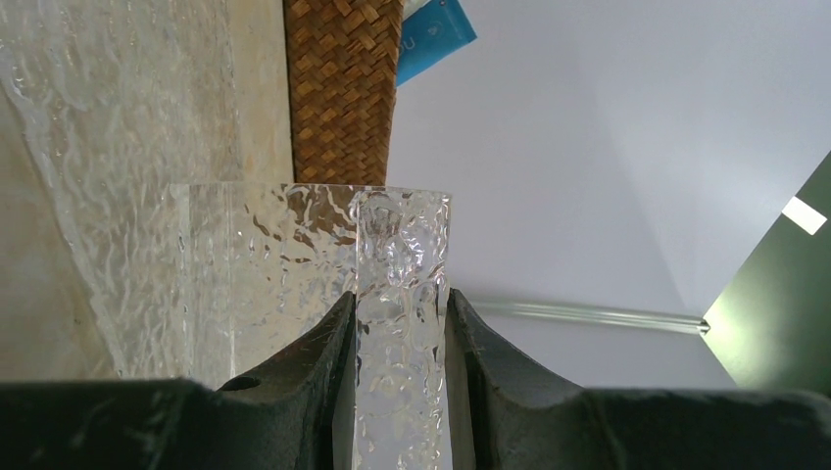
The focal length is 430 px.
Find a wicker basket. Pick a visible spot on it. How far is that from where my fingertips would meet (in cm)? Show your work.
Where the fingertips would meet: at (404, 296), depth ≈ 14.9 cm
Wicker basket: at (341, 31), depth ≈ 28.6 cm
Forward = object depth - fingertip depth = 28.6 - 14.9 = 13.7 cm
Right of the fingertips ≈ -4.6 cm
Down from the fingertips ≈ -16.0 cm
Total distance = √(forward² + right² + down²) = √(13.7² + (-4.6)² + (-16.0)²) = 21.6 cm
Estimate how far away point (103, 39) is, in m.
0.112
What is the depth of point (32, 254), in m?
0.097
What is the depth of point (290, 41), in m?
0.291
